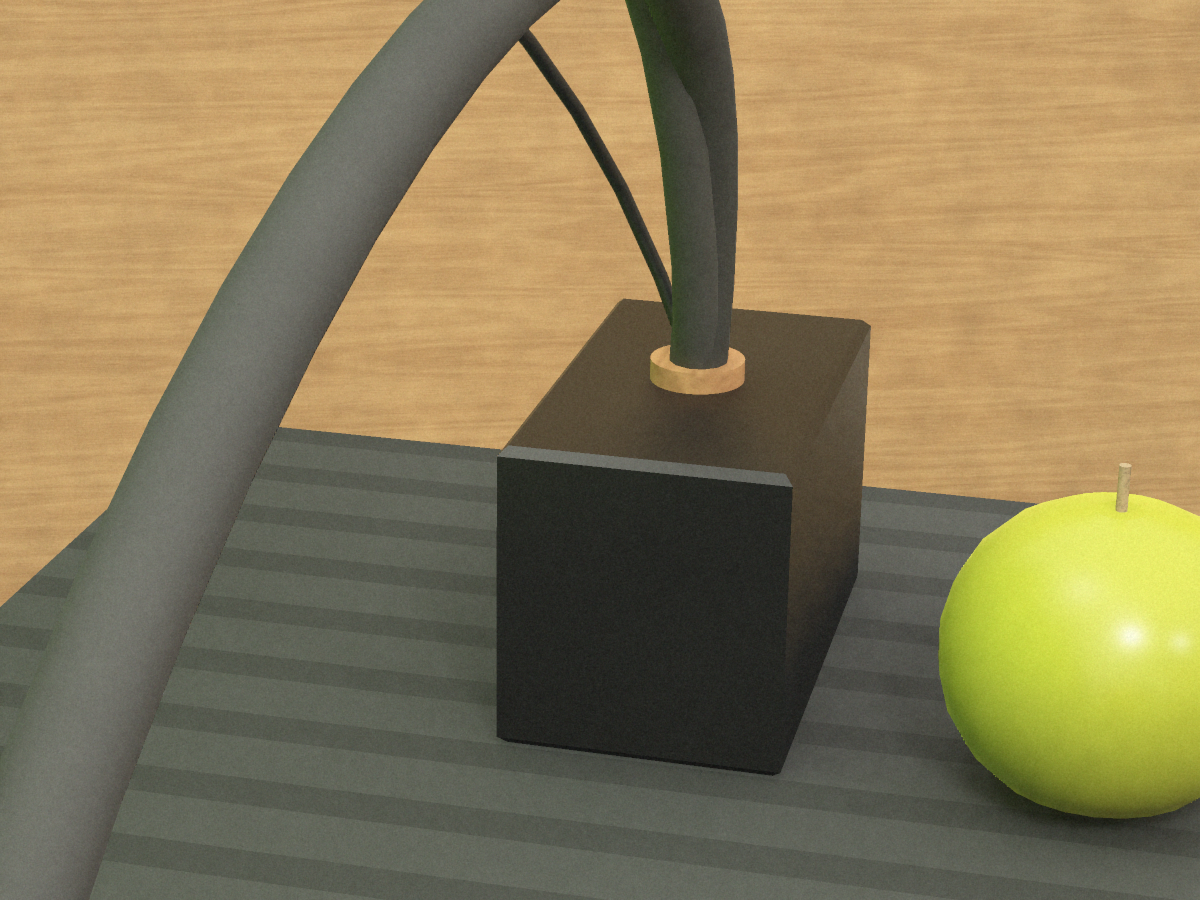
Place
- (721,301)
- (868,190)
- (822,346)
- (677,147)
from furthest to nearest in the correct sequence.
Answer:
(868,190) → (822,346) → (721,301) → (677,147)

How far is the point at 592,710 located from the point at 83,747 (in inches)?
12.74

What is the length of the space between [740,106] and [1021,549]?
2.050 m

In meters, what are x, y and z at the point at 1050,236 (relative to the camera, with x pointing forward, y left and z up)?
(2.671, -0.450, 0.213)

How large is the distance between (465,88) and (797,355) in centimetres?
28.3

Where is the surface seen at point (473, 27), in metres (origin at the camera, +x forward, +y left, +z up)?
(0.366, 0.017, 0.058)

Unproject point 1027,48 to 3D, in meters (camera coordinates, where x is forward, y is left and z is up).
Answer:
(2.596, -0.415, 0.390)

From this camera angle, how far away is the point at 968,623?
55.7cm

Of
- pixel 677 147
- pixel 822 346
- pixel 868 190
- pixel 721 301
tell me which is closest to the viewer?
pixel 677 147

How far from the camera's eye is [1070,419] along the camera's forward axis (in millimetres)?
2747

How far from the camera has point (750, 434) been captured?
0.585 meters

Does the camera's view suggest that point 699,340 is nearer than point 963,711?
No

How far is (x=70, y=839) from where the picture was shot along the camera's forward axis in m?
0.270

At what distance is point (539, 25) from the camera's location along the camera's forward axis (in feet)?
8.256

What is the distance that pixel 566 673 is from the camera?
1.937 ft

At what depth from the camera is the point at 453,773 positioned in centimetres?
58.8

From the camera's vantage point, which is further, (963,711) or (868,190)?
(868,190)

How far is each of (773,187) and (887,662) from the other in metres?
1.991

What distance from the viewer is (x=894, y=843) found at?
1.844 feet

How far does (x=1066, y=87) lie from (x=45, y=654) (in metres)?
2.420

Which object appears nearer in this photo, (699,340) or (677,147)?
(677,147)

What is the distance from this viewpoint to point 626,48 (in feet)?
8.323

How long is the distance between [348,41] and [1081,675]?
6.659 feet
